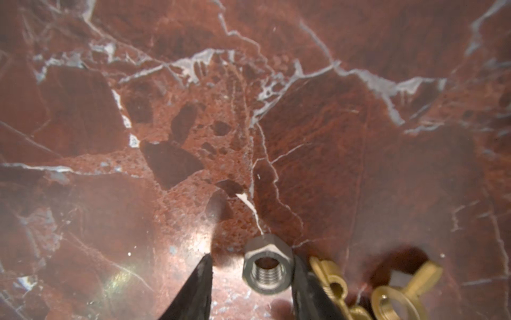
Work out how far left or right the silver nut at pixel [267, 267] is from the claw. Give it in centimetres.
Right by 1.1 cm
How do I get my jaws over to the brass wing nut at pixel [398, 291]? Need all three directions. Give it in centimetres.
Right by 7.0 cm, down by 0.0 cm and back by 1.3 cm
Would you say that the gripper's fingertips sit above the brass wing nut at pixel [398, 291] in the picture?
Yes
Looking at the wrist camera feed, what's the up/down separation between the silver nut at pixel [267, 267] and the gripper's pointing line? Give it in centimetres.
Down by 0.2 cm
